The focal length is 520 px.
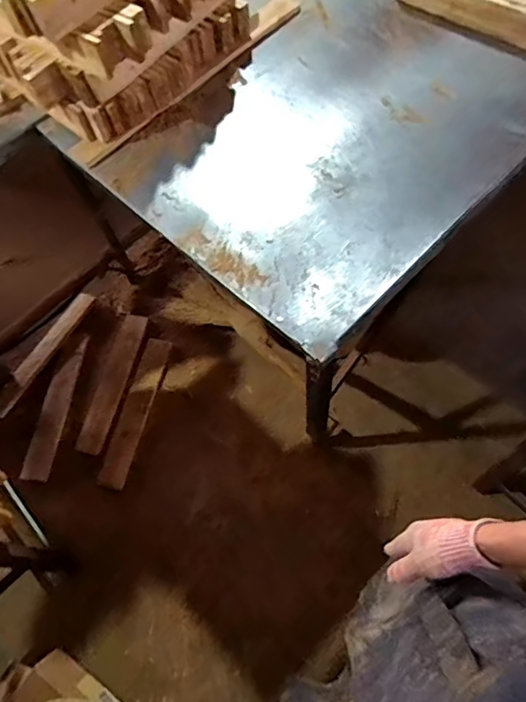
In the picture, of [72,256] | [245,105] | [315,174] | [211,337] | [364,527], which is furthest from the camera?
[72,256]

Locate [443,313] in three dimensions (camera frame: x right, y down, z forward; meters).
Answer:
(0.577, -0.119, 1.647)

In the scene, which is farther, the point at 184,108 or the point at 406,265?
the point at 184,108

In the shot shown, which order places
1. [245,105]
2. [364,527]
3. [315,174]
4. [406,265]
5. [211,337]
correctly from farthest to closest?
[211,337] > [364,527] > [245,105] > [315,174] > [406,265]

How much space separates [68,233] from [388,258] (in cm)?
156.8

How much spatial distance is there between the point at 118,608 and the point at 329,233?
1.121 metres

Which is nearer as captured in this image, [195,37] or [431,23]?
[195,37]

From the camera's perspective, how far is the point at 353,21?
52.64 inches

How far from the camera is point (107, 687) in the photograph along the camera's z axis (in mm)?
1260

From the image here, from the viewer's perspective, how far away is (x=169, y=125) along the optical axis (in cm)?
119.5

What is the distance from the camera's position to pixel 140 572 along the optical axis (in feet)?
4.624

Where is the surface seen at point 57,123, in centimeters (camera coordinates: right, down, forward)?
(-48.5, -53.8, 122.0)

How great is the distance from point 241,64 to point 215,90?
95mm

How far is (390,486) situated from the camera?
147.3cm

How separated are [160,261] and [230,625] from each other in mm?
1110

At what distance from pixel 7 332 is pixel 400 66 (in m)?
1.354

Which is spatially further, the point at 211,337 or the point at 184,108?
the point at 211,337

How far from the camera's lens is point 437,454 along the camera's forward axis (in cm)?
148.5

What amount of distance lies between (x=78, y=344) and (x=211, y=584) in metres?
0.880

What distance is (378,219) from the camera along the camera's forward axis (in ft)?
3.407

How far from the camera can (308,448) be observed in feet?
4.695

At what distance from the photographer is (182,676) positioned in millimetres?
1275

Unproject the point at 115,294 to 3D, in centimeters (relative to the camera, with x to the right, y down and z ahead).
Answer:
(-50.1, -19.1, 175.8)
